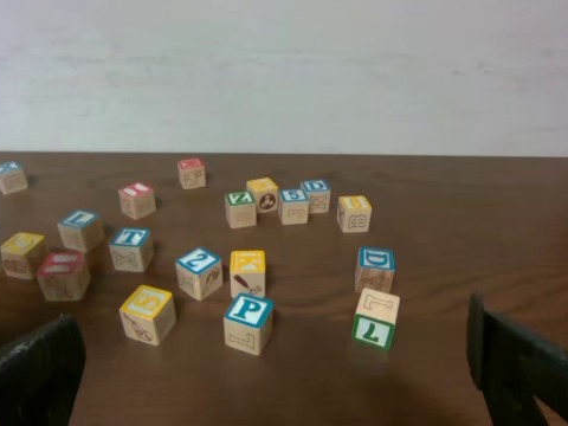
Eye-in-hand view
If someone said the camera shows the patterned cube at x=198, y=265 on the gripper's left, would you agree or disagree?
agree
Suppose the yellow-faced cube at x=353, y=212 was the goal and the gripper had been traveling to the left as the camera sees it. Has it overshot or stopped short?
overshot
A list of the two items meant to run from right to left was accidentally written left to right. Which item heads that mistaken list, the yellow-faced cube at x=353, y=212 or the patterned cube at x=198, y=265?
the patterned cube
